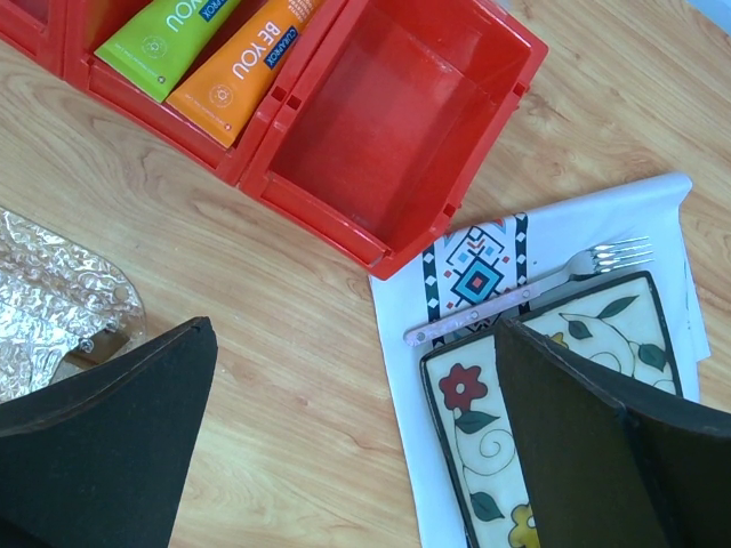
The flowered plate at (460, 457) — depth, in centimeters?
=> 38.4 centimeters.
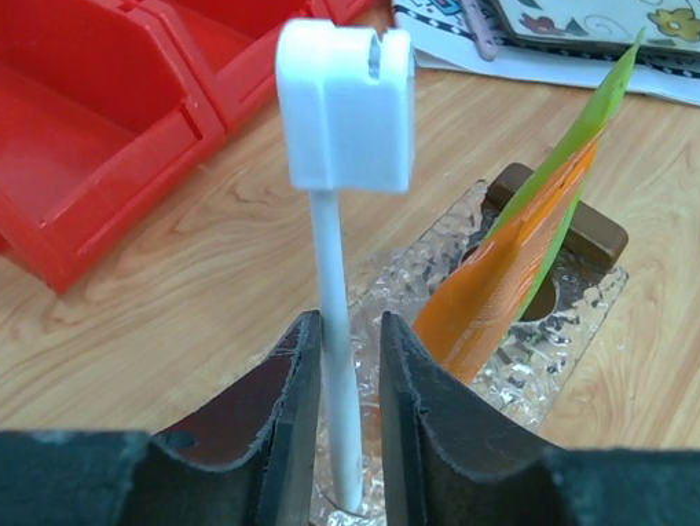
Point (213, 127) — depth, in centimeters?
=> 30.6 centimeters.
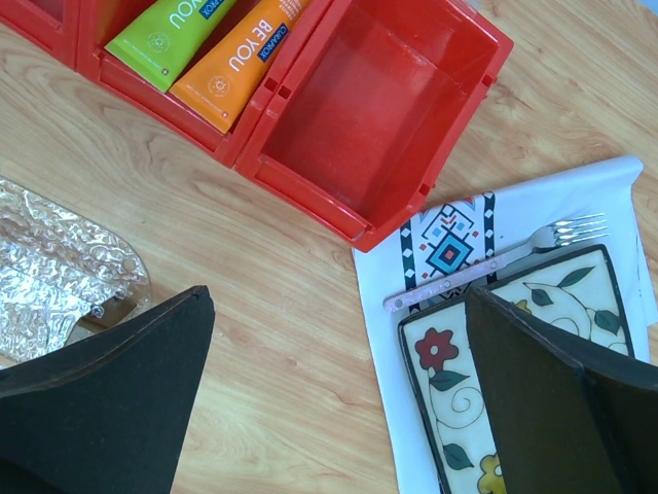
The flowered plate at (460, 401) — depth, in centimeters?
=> 39.0 centimeters.
